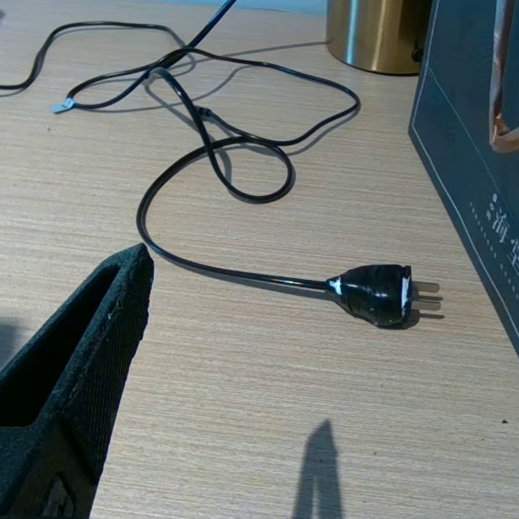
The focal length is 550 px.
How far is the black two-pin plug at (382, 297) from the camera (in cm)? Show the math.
Actual size ~ 3.4 cm
Edges: (382, 264), (382, 327)
Size in pixels = 327 - 264 = 63 px
Depth = focal length * actual size / size in pixels = 550 * 3.4 / 63 = 29.7 cm
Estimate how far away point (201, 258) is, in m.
0.325
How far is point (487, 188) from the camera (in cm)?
30.8
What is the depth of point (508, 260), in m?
0.293
